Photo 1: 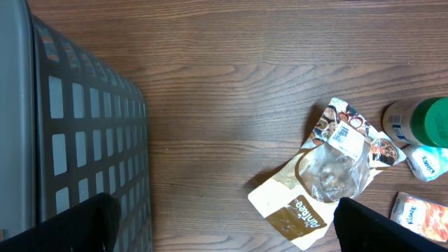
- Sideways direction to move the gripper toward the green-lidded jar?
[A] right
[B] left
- A
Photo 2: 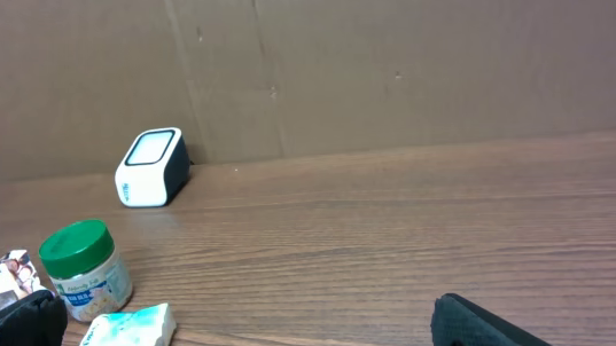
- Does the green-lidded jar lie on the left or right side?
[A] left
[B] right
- A
